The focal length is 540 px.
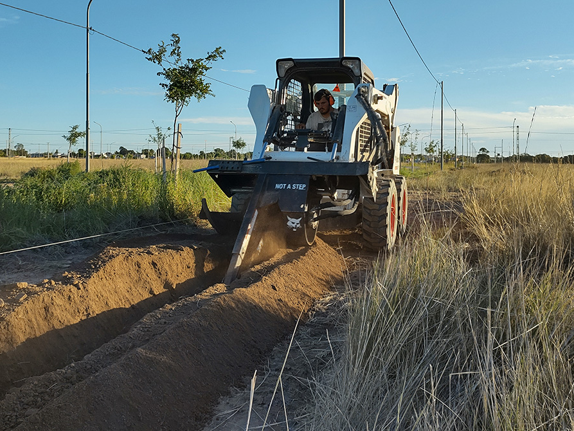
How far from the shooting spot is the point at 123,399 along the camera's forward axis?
323cm

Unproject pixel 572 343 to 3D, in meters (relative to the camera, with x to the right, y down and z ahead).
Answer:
(1.67, 0.75, 3.07)

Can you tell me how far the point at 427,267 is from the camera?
14.0 feet

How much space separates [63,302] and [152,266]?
1263mm

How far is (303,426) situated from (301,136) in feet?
17.3

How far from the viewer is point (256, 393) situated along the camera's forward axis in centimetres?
361

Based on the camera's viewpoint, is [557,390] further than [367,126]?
No

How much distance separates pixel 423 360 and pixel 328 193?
408cm

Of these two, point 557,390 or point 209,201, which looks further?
point 209,201

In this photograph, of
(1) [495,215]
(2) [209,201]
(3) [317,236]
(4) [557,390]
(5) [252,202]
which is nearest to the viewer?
(4) [557,390]

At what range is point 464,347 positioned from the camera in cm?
305

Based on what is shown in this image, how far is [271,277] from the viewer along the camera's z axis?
219 inches

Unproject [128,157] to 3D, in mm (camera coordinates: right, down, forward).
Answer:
(-3432, -1249, 12001)

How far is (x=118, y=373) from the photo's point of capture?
3.39 meters

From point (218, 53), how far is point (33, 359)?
9636 mm

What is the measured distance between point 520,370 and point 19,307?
3.90 meters

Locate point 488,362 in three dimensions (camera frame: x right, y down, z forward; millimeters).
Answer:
(988, 721, 2604)

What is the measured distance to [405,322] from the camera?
134 inches

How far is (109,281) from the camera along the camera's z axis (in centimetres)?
554

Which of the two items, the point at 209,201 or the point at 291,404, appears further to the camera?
the point at 209,201

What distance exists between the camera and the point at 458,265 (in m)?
4.01

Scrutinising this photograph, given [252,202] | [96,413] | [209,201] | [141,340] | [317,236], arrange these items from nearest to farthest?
[96,413], [141,340], [252,202], [317,236], [209,201]

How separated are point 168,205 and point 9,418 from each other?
22.2 ft
